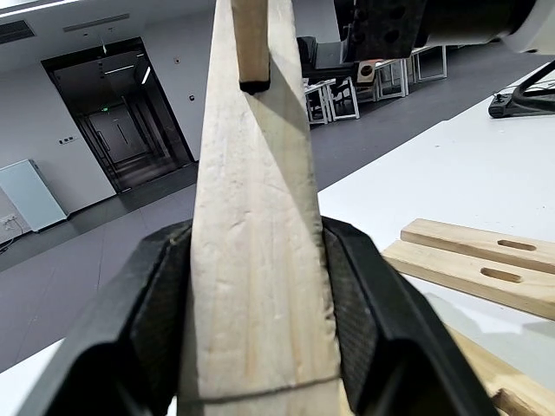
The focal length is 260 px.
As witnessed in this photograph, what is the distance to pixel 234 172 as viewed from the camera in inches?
3.46

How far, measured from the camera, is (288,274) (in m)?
0.073

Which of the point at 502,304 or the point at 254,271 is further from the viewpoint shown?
the point at 502,304

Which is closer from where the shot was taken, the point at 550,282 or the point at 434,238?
the point at 550,282

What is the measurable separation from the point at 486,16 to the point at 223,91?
15.4 centimetres

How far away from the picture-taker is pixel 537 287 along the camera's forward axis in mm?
227

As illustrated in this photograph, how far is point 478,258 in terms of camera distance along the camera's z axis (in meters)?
0.278

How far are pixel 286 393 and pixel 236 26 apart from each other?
0.106 m

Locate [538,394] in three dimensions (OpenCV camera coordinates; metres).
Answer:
(0.164, 0.110, 0.157)

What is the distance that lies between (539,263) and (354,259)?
298 millimetres

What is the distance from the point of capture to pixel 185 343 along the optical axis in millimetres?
67

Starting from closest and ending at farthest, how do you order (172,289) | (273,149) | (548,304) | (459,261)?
1. (172,289)
2. (273,149)
3. (548,304)
4. (459,261)

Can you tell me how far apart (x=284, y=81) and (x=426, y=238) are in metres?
0.309

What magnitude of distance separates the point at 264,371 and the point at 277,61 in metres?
0.110

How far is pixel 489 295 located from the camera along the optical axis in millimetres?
247

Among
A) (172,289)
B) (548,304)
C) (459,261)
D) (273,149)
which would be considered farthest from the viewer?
(459,261)

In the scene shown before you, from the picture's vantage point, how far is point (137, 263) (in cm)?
6.3

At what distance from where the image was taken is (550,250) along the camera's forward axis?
25.3 centimetres

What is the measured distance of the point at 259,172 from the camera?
0.087 metres

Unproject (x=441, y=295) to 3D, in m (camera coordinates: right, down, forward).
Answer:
(0.175, 0.083, 0.270)

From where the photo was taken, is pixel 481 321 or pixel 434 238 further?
pixel 434 238

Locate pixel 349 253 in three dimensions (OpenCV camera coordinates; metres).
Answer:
(0.019, 0.009, 0.065)

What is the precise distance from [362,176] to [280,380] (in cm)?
60.2
